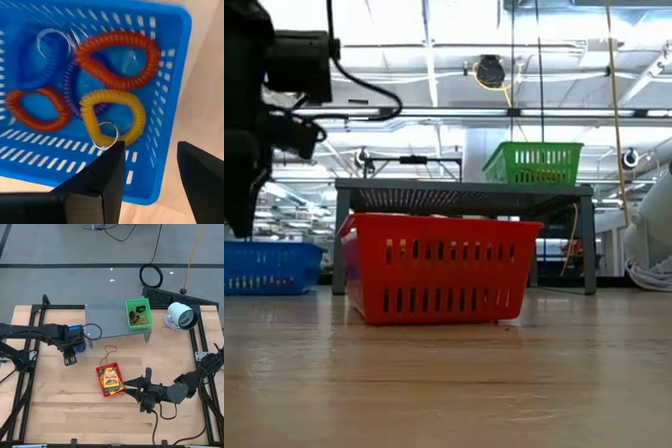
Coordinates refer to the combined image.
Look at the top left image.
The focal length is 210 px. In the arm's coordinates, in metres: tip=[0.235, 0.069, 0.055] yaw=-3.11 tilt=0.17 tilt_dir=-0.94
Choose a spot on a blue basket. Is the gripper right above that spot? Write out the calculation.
Blue basket: pixel (173, 71)
Going straight down, the gripper lands at: (152, 137)
Error right in the image ≈ 0.010 m
Error up in the image ≈ 0.040 m
Image right, in the arm's axes = (cos(yaw), sin(yaw)) = (cos(-3.11), sin(-3.11)) = (-1.000, -0.032)
Image up, in the arm's axes = (-sin(yaw), cos(yaw)) = (0.032, -1.000)
Move = error right · image right + error up · image up = 0.010 · (-1.000, -0.032) + 0.040 · (0.032, -1.000) = (-0.009, -0.040) m
Goal = tip + move = (0.235, 0.069) + (-0.009, -0.040) = (0.226, 0.029) m
Distance to move = √((-0.009)² + (-0.040)²) = 0.041 m
Lined up (within 0.02 m)? 0.041 ≥ 0.02, so no
